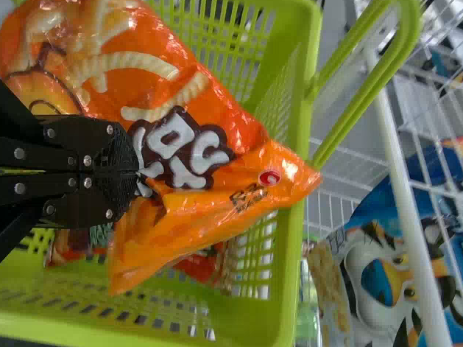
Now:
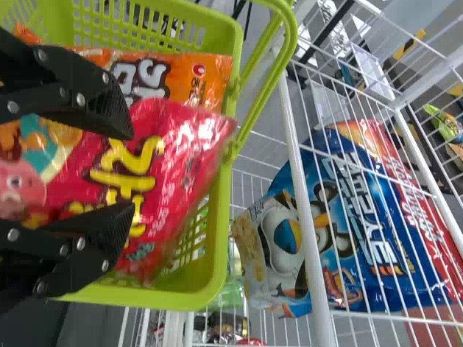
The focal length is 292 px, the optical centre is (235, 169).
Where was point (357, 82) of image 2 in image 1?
[454, 72]
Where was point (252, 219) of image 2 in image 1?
[333, 253]
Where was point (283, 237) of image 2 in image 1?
[373, 281]
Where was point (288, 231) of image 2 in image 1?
[380, 275]
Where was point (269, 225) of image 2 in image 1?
[354, 263]
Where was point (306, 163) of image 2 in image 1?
hidden
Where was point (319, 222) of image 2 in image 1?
hidden
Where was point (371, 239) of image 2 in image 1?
out of view
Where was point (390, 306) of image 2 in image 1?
out of view
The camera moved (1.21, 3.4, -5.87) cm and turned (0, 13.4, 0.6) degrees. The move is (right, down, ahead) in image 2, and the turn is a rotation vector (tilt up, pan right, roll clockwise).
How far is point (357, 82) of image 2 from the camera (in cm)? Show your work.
Same point in image 1: (454, 72)
Lens distortion: small
Corrected for the turn = (454, 72) rotated by (0, -13.4, -0.6) degrees = (361, 83)
Disparity in x = 361 − 357 = 4 px, too small to triangulate
Depth by eye ≈ 239.1 cm
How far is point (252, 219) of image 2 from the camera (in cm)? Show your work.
Same point in image 1: (333, 253)
Lens distortion: small
Corrected for the turn = (333, 253) rotated by (0, -13.4, -0.6) degrees = (262, 248)
Disparity in y = 248 − 219 = 29 px
Pixels from centre = 248 − 169 = 79 px
Depth = (focal length × move down − pixels from centre × move ahead) ÷ disparity = (292 × 3.4 − 79 × (-5.87)) ÷ 29 = (992.8 − (-463.73)) ÷ 29 = 1456.53 ÷ 29 = 50.2 cm
